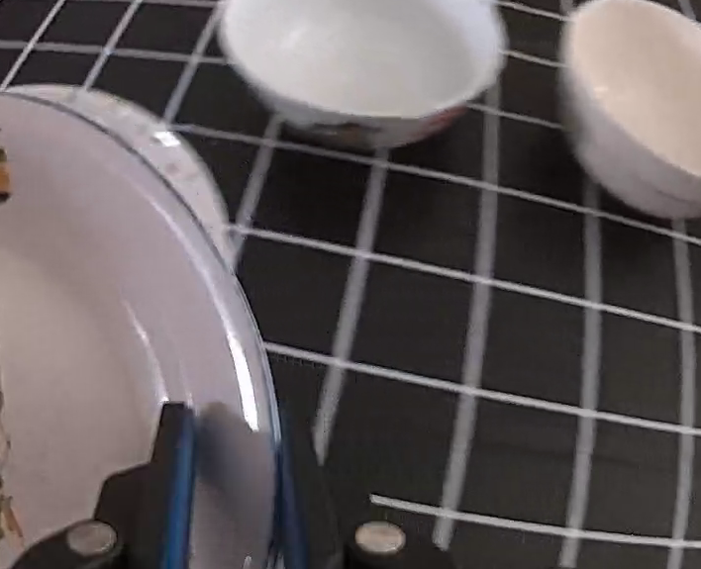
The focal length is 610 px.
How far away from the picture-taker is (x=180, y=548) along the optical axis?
0.077m

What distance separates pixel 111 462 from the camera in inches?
4.79

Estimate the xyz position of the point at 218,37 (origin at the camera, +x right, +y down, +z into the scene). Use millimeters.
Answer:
(-62, -123, 279)

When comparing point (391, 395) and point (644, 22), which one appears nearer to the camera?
point (391, 395)

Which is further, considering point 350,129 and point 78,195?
point 350,129

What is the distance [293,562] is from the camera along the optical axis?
7.9 centimetres

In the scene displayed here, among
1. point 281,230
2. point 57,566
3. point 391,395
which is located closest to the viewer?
point 57,566

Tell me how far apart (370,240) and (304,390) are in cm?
6.4

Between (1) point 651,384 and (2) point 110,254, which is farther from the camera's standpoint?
(1) point 651,384

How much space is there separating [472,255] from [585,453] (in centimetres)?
8.6

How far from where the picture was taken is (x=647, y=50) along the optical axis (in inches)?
9.64

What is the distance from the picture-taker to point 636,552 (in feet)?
0.604

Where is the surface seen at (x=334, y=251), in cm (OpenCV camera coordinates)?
(-0.6, -1.2, 22.8)

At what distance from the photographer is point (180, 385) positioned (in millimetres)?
119

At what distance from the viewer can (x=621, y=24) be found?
240 millimetres

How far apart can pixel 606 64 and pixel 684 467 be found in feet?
0.564

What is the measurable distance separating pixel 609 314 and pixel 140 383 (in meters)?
0.180

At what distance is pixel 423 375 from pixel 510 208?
8.2 centimetres

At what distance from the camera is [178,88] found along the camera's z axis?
10.27 inches

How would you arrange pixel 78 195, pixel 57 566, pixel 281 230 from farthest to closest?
pixel 281 230
pixel 78 195
pixel 57 566

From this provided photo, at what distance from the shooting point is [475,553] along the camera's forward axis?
0.596 feet

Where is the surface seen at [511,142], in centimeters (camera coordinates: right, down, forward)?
(7.4, -6.2, 26.0)

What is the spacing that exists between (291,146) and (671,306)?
0.574 ft
